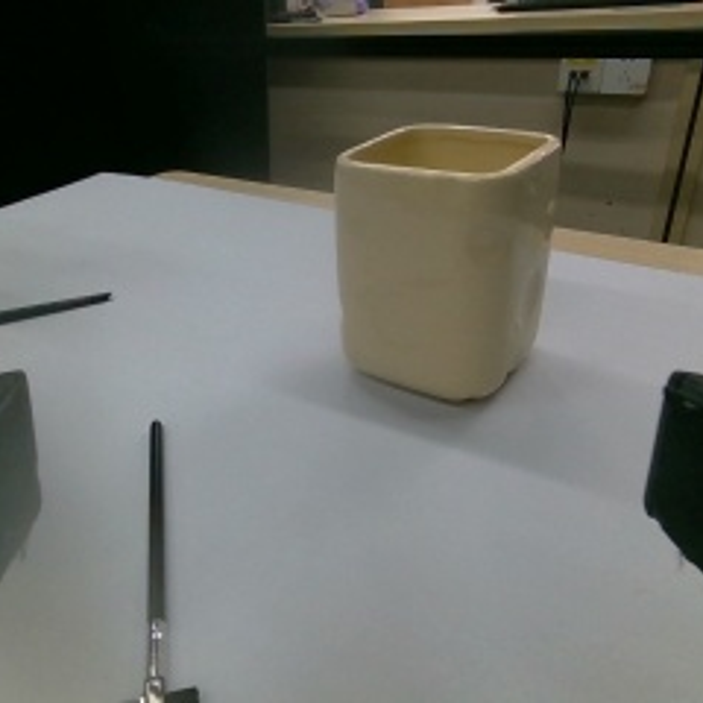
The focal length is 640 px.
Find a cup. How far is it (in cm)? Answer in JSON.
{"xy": [446, 186], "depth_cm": 24.4}
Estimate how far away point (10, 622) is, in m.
0.214
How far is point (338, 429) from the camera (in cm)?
28.9
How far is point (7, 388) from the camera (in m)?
0.080
